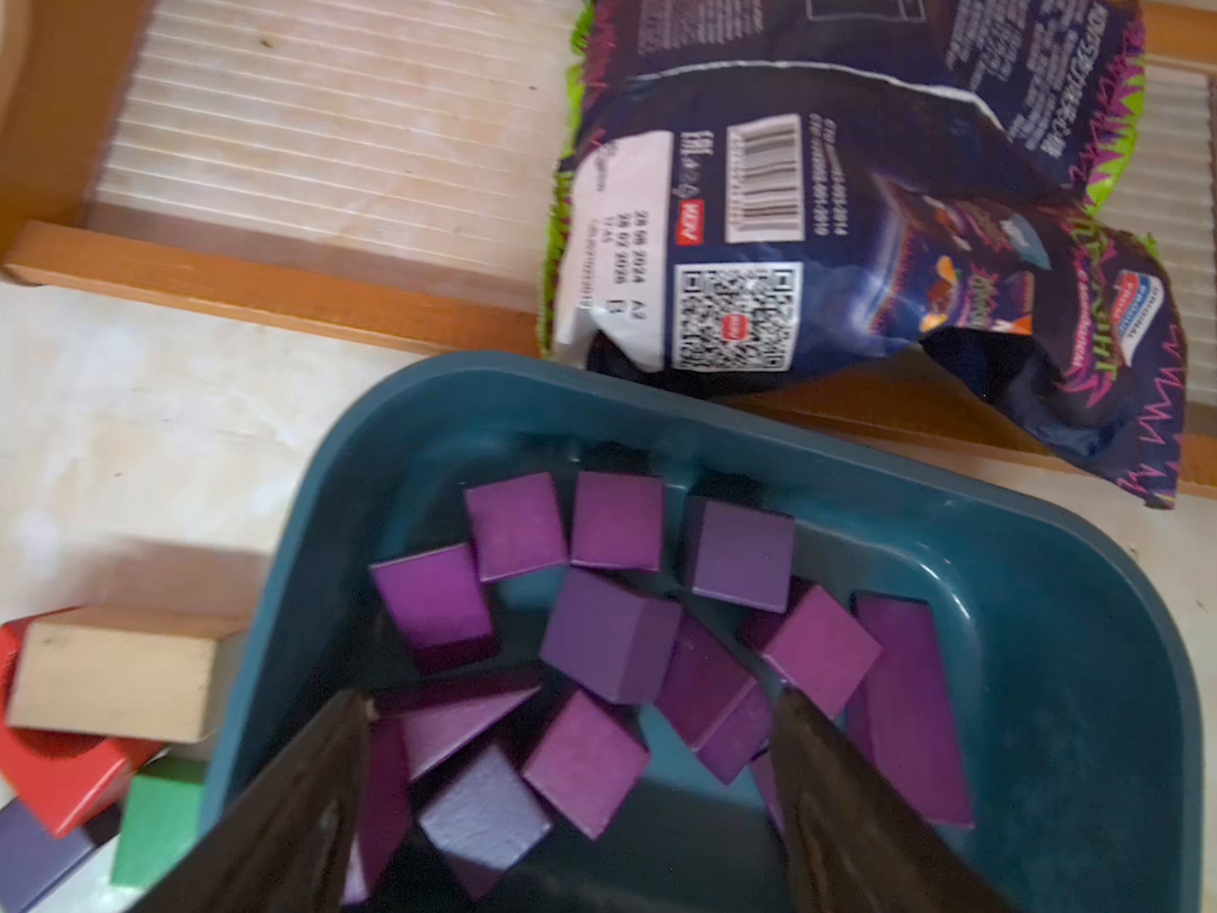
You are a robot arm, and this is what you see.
true width of the purple cube at (611, 628) (centimetres): 4.0
